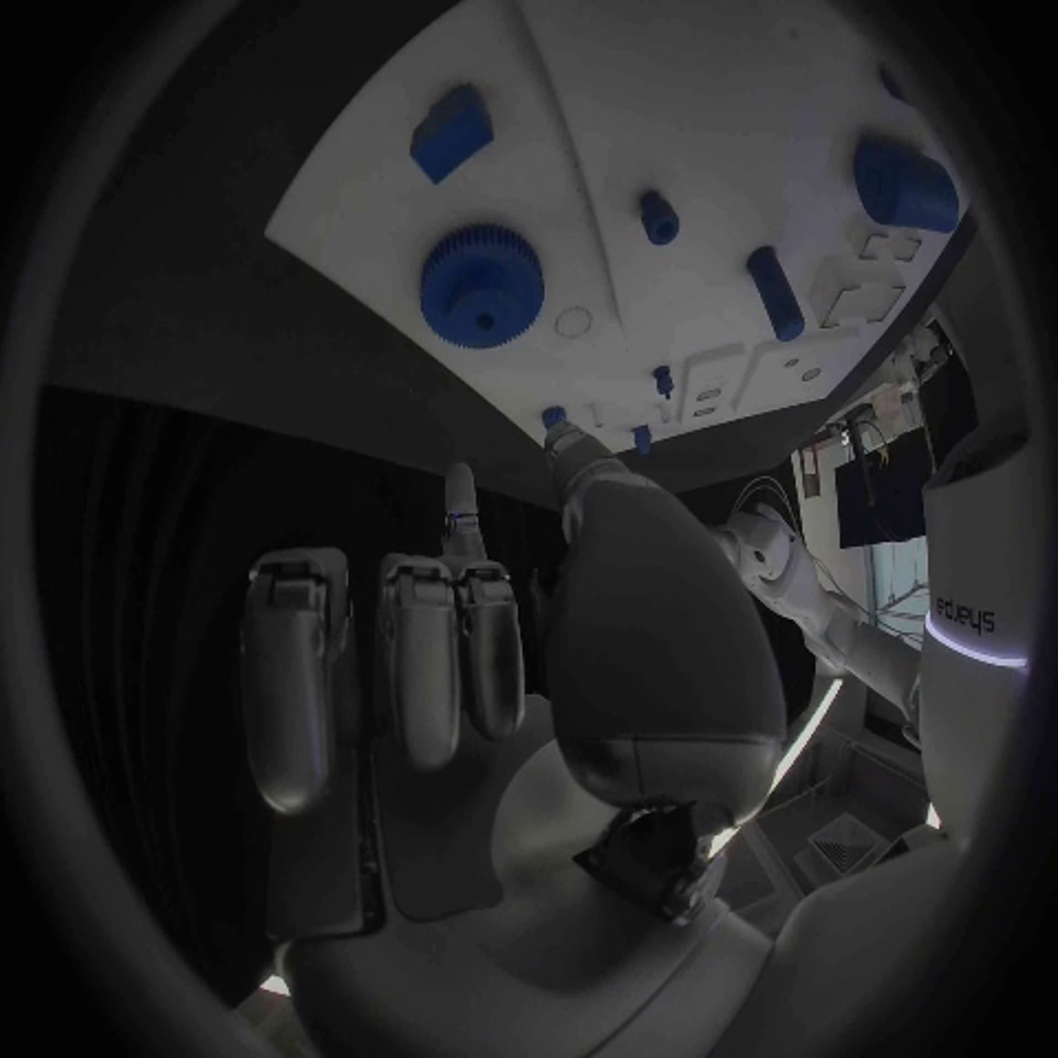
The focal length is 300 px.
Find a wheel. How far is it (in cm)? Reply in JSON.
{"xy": [481, 285], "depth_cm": 11.0}
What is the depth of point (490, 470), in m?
0.394
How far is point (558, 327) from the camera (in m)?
0.166
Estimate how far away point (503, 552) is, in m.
0.776
